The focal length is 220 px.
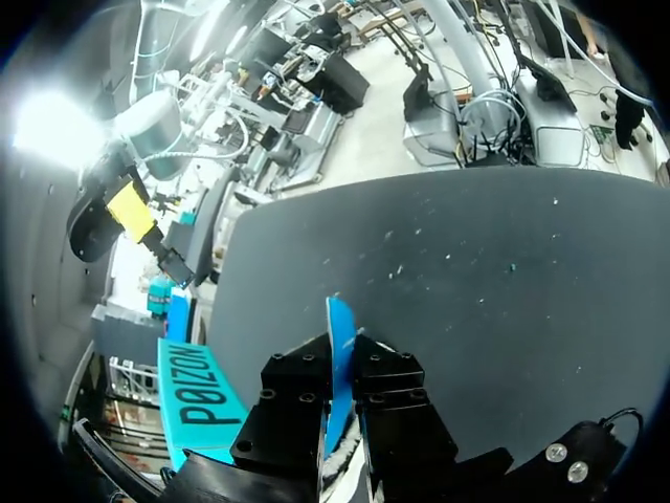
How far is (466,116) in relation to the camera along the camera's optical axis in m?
0.597

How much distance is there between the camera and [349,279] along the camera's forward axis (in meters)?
0.227

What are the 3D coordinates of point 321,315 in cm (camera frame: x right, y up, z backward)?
(-2.2, -6.4, -23.9)

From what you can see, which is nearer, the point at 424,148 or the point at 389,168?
the point at 424,148

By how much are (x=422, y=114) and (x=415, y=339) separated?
94.2 cm

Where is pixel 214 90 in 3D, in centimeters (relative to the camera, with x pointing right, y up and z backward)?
(-95.1, 124.6, -108.3)

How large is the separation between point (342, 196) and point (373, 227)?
75 millimetres

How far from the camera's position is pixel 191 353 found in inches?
16.67

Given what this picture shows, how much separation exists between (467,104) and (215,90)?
164.8 centimetres

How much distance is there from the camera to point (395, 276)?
0.624 feet

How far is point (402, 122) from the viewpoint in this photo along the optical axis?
1.282m

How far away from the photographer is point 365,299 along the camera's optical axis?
0.205m

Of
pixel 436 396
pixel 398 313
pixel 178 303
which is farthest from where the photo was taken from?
pixel 178 303

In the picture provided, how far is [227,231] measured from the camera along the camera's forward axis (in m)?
2.693

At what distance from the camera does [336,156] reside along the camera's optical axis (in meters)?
1.683

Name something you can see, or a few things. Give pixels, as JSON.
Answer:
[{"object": "insole", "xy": [337, 326]}]

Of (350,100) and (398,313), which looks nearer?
(398,313)

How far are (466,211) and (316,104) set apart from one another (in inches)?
82.08
